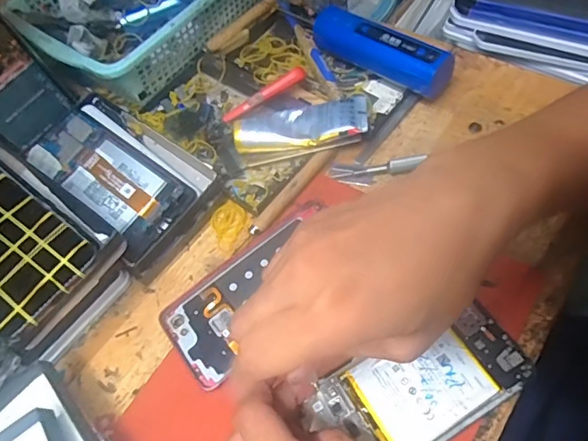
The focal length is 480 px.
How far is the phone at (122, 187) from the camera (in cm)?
40.7
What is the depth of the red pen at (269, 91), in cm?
43.1
